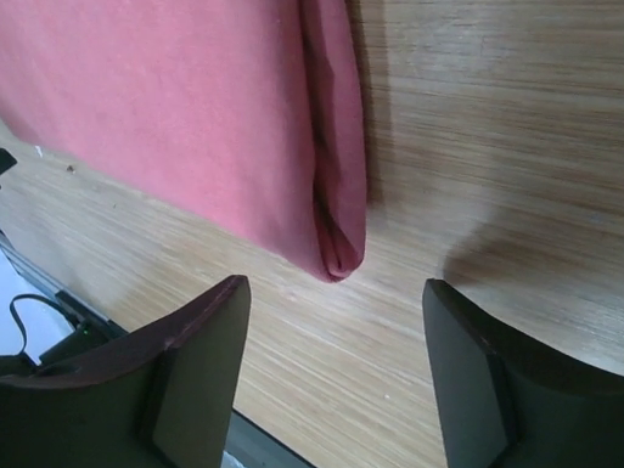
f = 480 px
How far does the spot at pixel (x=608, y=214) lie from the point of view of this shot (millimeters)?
The camera is 101 mm from the spot at pixel (x=608, y=214).
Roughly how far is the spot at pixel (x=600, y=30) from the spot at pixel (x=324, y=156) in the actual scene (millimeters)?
I'd say 74 mm.
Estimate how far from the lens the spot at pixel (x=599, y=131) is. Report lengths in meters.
That's 0.093 m.
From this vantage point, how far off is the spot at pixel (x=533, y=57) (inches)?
It's about 3.7 in away.
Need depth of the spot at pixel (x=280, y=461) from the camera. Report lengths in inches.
That's 15.5 in.
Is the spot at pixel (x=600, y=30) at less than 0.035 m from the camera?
No
